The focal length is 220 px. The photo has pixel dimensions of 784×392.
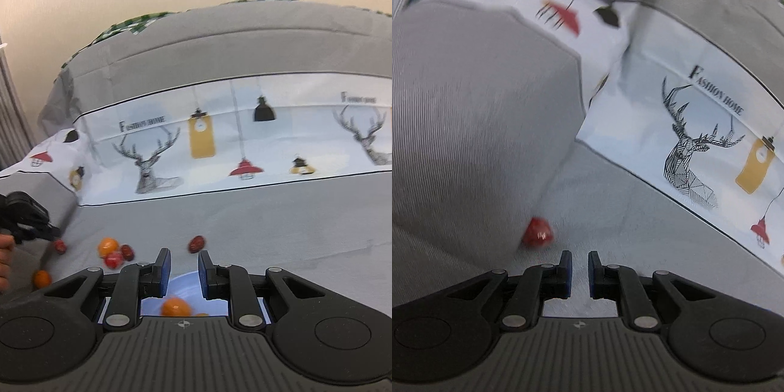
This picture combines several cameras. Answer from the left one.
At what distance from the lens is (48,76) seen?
711 mm

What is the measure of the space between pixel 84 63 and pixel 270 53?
0.534 metres

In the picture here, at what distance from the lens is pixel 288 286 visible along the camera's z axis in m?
0.083

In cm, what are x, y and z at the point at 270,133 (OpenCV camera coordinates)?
(19.2, -16.1, 54.1)

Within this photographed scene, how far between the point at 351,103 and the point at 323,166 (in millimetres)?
223

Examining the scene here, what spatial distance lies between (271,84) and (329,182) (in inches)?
11.12

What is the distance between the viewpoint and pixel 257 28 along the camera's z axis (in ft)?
1.488

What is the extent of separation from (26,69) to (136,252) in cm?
99.6

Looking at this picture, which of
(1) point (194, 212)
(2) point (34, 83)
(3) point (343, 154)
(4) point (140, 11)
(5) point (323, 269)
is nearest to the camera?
(5) point (323, 269)

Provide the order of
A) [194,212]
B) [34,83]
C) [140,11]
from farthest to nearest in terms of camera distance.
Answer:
[34,83], [140,11], [194,212]

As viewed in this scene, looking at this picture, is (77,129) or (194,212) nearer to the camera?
(194,212)

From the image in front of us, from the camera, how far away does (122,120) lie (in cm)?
58.5

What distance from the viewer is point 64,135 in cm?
61.3

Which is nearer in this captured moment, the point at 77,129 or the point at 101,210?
the point at 101,210

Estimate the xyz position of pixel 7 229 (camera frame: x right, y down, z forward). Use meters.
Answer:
(-0.292, 0.051, 0.258)

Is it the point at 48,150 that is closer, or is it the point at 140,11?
the point at 48,150

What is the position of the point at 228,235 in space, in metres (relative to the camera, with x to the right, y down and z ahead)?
(0.057, 0.067, 0.383)

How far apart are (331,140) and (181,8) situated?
62.6 cm

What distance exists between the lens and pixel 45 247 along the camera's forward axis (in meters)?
0.388

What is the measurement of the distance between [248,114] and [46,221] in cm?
50.6

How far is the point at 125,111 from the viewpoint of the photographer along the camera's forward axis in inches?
22.67

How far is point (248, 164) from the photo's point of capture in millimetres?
544

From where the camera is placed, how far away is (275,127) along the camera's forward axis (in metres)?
0.536
